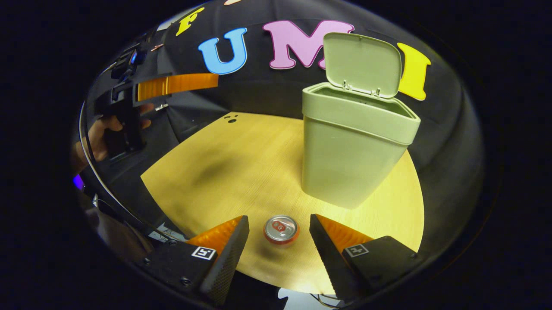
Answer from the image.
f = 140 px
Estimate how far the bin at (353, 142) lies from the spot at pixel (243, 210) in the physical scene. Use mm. 303 millimetres
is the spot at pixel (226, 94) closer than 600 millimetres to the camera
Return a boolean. false
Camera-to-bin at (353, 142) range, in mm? 179 millimetres
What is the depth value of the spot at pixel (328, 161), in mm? 237 millimetres
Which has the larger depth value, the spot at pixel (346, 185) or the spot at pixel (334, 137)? the spot at pixel (346, 185)
